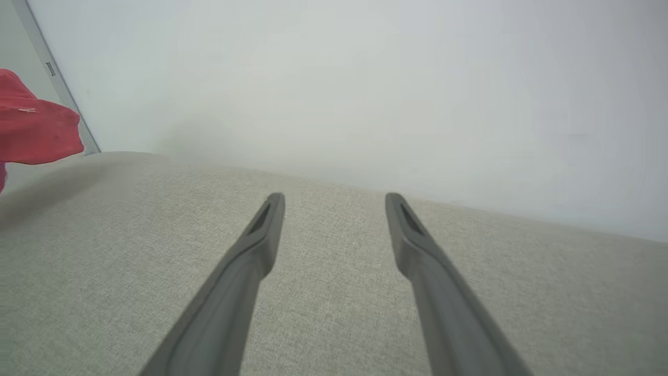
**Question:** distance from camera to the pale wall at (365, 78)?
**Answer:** about 17.3 inches

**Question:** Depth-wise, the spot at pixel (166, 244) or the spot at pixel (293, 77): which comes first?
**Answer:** the spot at pixel (166, 244)

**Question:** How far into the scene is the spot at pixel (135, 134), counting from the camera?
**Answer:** about 28.6 inches

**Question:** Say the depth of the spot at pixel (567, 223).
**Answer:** about 17.4 inches

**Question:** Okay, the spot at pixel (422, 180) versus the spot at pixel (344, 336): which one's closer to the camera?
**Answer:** the spot at pixel (344, 336)

